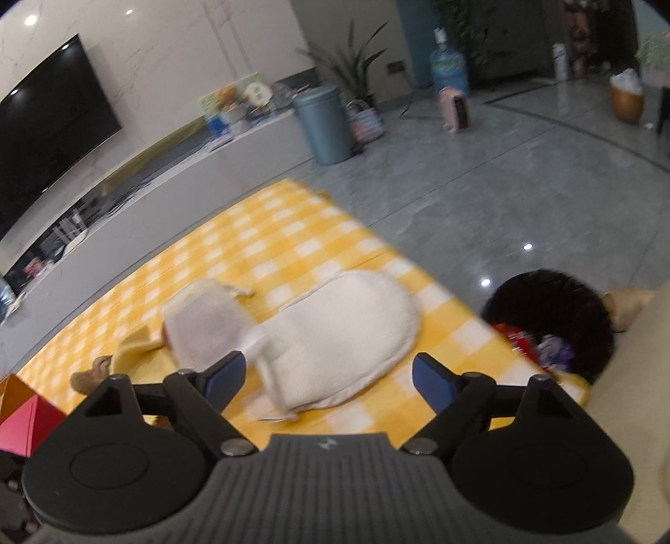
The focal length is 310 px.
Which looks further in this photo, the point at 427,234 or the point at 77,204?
the point at 77,204

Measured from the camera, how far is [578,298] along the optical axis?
39.1 centimetres

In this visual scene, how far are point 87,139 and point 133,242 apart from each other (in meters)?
0.643

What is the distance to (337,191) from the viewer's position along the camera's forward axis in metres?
1.280

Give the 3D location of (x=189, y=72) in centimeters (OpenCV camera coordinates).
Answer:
(-75.8, -112.3, 128.4)

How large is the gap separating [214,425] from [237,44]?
1.885 m

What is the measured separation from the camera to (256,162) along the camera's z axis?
4.977 feet

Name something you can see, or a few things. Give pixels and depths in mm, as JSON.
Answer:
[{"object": "white mitt", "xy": [347, 339], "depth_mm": 256}]

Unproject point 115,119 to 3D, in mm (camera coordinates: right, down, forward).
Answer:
(-1100, -827, 1160)

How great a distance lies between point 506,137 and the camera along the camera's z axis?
124.1cm

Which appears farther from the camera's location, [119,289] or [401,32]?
[401,32]

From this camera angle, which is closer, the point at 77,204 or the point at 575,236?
the point at 575,236

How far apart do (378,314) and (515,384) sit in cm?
12.7

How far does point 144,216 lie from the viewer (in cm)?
138.7

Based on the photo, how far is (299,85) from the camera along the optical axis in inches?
62.89

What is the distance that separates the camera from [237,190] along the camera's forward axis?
155.3cm

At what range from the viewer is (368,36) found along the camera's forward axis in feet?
5.111

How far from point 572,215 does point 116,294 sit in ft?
4.010
